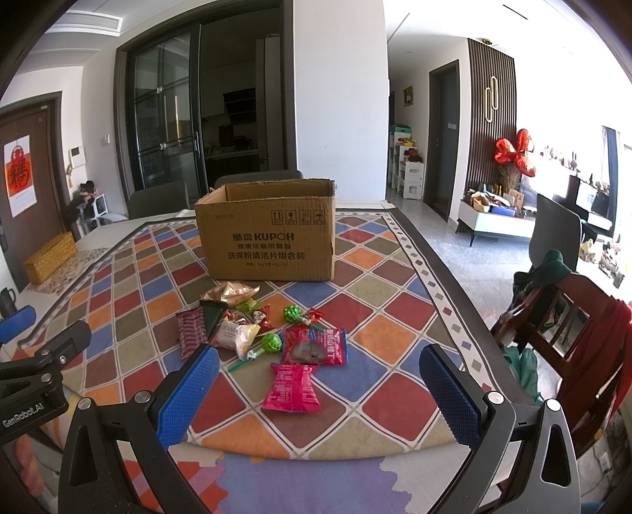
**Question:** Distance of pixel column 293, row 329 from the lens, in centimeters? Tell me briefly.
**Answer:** The camera is separated from pixel column 293, row 329 by 31.6 cm.

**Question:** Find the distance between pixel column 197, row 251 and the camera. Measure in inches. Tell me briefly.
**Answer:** The camera is separated from pixel column 197, row 251 by 21.6 in.

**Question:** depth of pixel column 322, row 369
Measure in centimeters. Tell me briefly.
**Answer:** From the viewpoint of this photo, pixel column 322, row 369 is 27.4 cm away.

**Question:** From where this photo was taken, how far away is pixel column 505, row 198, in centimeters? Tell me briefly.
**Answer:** Relative to the camera, pixel column 505, row 198 sits at a depth of 197.7 cm.

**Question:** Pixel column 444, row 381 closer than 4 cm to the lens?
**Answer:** no

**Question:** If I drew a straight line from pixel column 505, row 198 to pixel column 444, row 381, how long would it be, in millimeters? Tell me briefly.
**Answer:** As the crow flies, pixel column 505, row 198 to pixel column 444, row 381 is 2855 mm.

